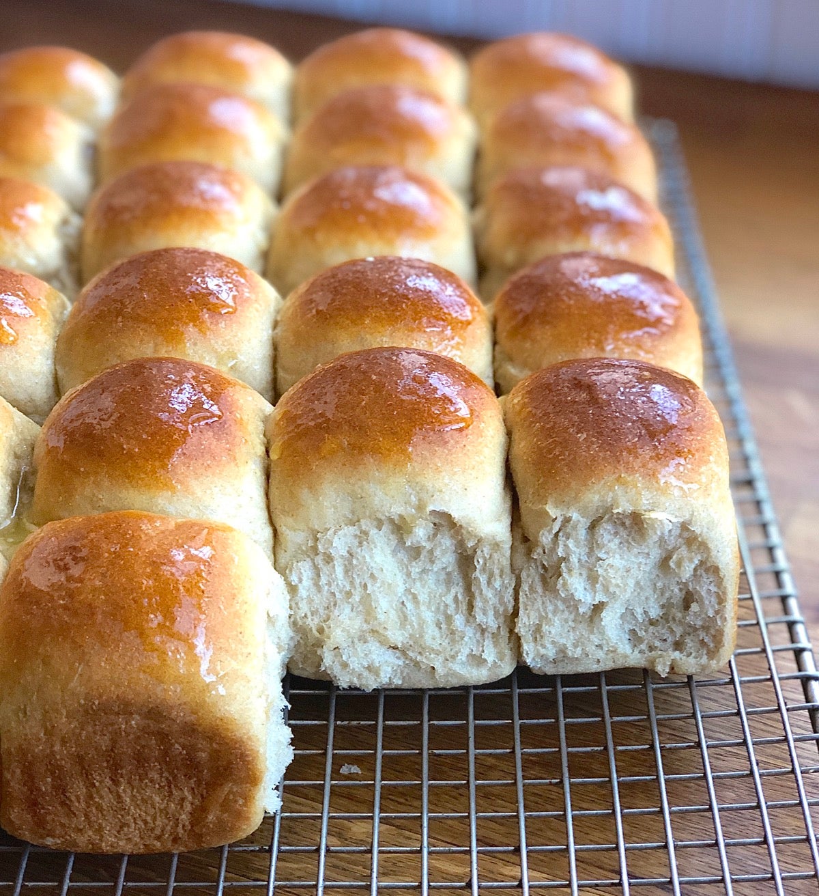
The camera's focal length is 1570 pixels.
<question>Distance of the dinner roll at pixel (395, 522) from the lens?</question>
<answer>32.9 cm, roughly.</answer>
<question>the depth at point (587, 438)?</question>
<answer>I'd estimate 32.9 cm.</answer>
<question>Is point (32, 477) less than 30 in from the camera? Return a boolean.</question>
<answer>True</answer>
